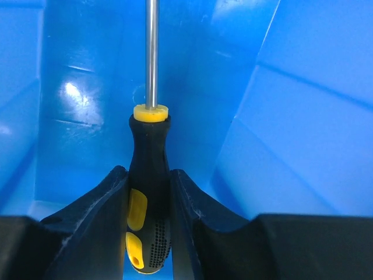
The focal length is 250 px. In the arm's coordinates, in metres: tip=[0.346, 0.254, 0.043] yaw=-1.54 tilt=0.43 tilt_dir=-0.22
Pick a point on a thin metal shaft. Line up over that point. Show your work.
Thin metal shaft: at (151, 52)
Going straight down, the gripper lands at: (148, 170)
Gap right in the image ≈ 0.001 m
Gap up in the image ≈ 0.068 m
Image right, in the arm's axes = (cos(yaw), sin(yaw)) = (cos(-1.54), sin(-1.54)) = (0.031, -1.000)
Image up, in the arm's axes = (-sin(yaw), cos(yaw)) = (1.000, 0.031)
Move = gap right × image right + gap up × image up = 0.001 × (0.031, -1.000) + 0.068 × (1.000, 0.031) = (0.068, 0.001) m
Target = tip + move = (0.346, 0.254) + (0.068, 0.001) = (0.414, 0.255) m
Distance to move = √(0.068² + 0.001²) = 0.068 m
Lined up before the move (within 0.02 m)? 0.068 ≥ 0.02, so no
